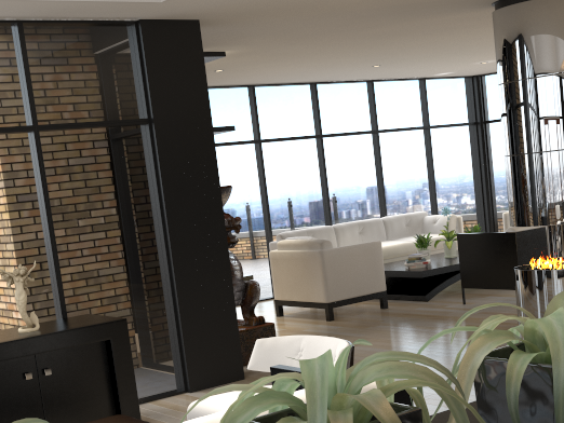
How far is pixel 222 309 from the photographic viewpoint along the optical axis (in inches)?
286

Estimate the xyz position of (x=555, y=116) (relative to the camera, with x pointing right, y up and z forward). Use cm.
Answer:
(217, 75, 759)

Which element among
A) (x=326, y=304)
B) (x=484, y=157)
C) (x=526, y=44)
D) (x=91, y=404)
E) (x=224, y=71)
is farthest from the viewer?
(x=484, y=157)

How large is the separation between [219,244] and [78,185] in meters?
1.16

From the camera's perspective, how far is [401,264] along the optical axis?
11315 millimetres

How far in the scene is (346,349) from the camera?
1047 millimetres

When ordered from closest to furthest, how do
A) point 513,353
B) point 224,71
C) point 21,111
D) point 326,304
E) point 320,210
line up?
point 513,353 → point 21,111 → point 326,304 → point 224,71 → point 320,210

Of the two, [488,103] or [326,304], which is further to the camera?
[488,103]

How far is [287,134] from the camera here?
41.6 feet

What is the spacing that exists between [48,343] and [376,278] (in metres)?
5.05

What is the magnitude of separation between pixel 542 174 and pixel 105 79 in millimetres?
3484

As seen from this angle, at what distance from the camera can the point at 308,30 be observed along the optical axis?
840 centimetres

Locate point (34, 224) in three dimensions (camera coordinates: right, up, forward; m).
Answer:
(-1.69, -0.10, 6.60)

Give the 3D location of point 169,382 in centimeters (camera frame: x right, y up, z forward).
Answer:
(-85, -129, 711)

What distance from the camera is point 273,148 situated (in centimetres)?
1254

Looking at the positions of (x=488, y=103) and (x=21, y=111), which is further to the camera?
(x=488, y=103)

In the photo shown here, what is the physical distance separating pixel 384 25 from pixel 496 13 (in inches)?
41.5

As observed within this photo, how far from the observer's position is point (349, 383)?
41.5 inches

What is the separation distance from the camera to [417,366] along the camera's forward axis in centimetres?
109

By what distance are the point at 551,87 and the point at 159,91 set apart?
3.06 meters

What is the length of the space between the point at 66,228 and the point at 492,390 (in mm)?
5735

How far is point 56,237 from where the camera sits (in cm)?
668

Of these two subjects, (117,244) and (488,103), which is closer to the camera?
(117,244)
